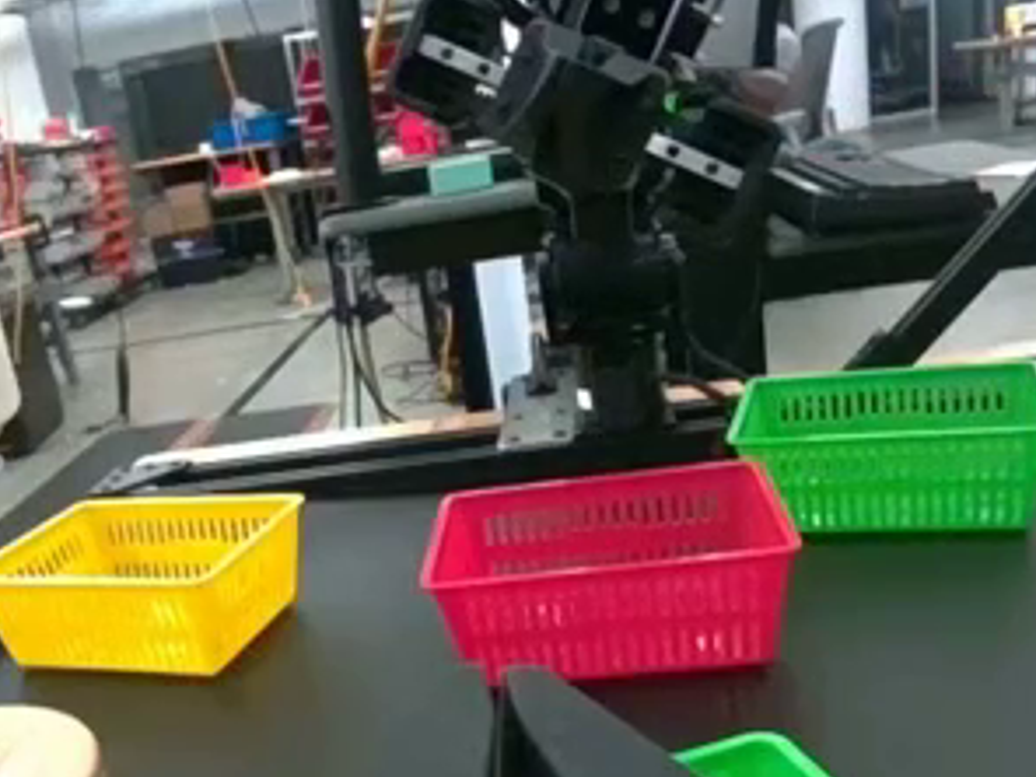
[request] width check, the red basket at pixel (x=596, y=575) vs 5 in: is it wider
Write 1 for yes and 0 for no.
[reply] 1
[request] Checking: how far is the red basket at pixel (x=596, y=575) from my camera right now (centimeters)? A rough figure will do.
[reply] about 49 cm
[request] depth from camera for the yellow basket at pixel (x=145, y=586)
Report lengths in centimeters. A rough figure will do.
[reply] about 56 cm
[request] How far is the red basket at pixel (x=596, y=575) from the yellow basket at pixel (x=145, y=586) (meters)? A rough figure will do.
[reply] about 0.22 m
